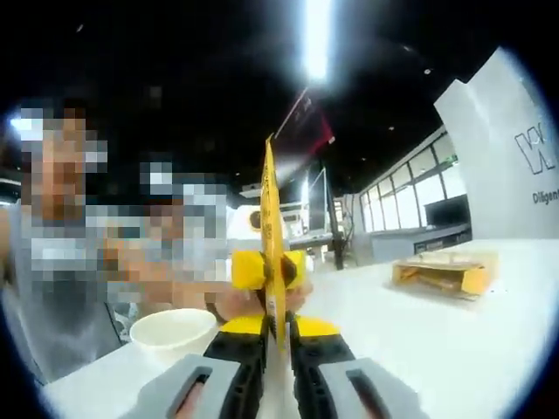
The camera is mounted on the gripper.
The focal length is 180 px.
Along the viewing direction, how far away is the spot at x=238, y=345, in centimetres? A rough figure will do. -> roughly 7 centimetres
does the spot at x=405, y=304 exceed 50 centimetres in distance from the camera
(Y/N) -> N
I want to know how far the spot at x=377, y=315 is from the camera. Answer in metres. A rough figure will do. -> roughly 0.22 metres
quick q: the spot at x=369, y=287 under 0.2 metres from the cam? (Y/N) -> N
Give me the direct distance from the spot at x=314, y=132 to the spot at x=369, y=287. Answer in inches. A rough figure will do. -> roughly 22 inches
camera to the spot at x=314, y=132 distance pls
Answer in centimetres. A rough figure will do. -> roughly 60 centimetres
